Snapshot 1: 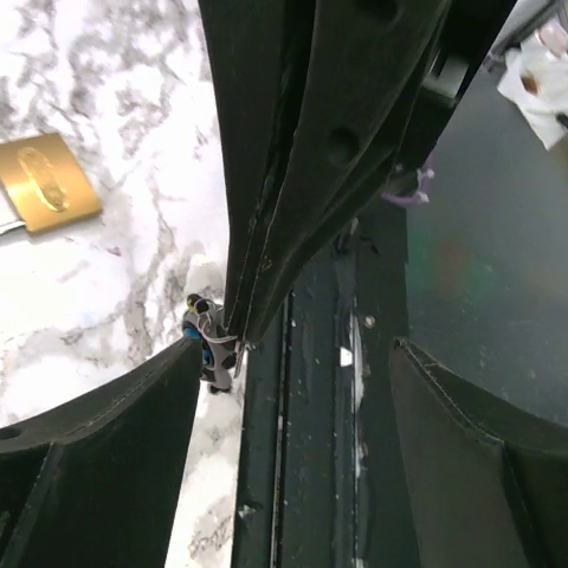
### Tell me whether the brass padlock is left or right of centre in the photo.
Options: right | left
left

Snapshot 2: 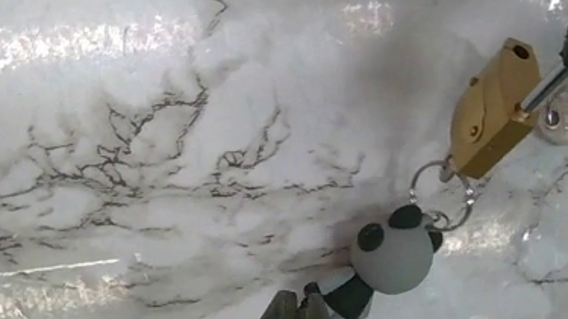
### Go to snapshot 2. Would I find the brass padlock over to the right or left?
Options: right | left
right

